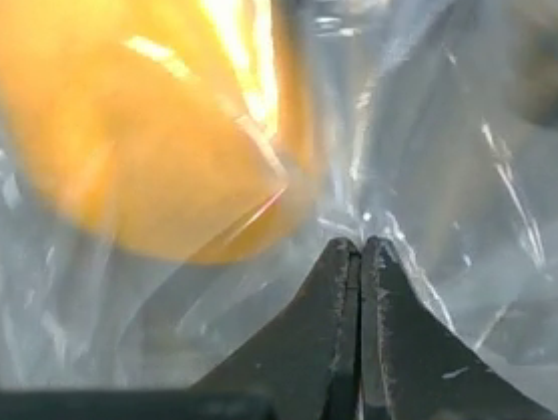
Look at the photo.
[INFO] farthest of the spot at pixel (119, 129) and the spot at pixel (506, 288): the spot at pixel (506, 288)
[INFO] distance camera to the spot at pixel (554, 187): 9 inches
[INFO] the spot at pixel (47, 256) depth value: 8 inches
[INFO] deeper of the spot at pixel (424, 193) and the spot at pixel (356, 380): the spot at pixel (424, 193)
